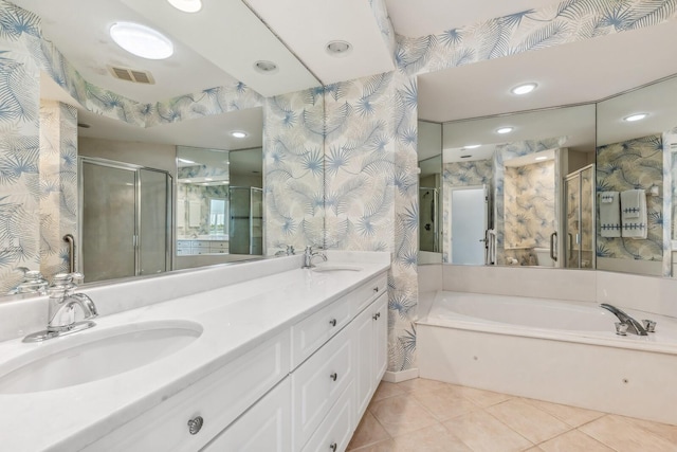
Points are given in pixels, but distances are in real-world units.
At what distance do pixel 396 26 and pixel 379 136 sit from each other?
0.74m

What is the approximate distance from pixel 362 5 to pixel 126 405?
1.80 m

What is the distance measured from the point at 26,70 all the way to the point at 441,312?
248 cm

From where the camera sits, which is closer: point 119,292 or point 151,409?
point 151,409

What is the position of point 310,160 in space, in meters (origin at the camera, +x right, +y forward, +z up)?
(-0.21, 2.29, 0.49)

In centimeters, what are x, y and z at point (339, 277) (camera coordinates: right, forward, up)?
(0, 160, -27)

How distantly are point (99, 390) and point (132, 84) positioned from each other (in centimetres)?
101

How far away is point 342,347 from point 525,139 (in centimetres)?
265

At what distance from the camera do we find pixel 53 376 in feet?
2.22

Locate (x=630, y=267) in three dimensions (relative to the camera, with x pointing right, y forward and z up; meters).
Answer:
(2.29, 2.42, -0.32)

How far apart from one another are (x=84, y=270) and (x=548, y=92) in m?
3.08

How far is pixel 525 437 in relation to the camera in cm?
161

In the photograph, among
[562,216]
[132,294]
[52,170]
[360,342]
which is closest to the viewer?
[52,170]

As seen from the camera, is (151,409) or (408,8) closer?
(151,409)

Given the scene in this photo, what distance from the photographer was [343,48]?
190 cm

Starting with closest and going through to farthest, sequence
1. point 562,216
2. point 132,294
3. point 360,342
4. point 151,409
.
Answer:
point 151,409 → point 132,294 → point 360,342 → point 562,216

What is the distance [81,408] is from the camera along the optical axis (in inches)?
16.9

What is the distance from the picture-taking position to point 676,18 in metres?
1.63

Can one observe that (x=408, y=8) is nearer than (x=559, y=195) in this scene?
Yes

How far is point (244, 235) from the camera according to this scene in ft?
5.30

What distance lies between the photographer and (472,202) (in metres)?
3.02

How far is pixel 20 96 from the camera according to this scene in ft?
2.50

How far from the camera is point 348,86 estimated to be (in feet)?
7.54
